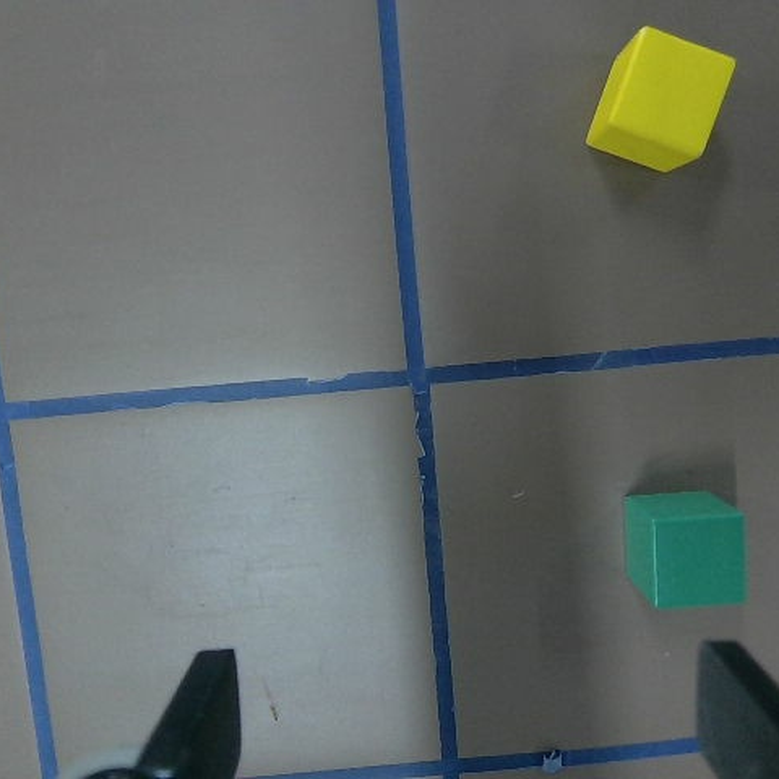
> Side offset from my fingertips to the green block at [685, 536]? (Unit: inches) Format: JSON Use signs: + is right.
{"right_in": 5.2}
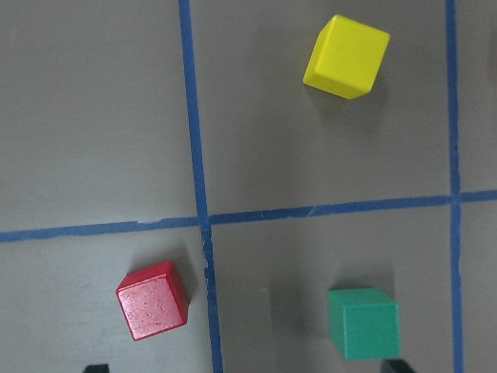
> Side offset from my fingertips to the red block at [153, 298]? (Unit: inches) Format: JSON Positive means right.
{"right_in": -2.4}
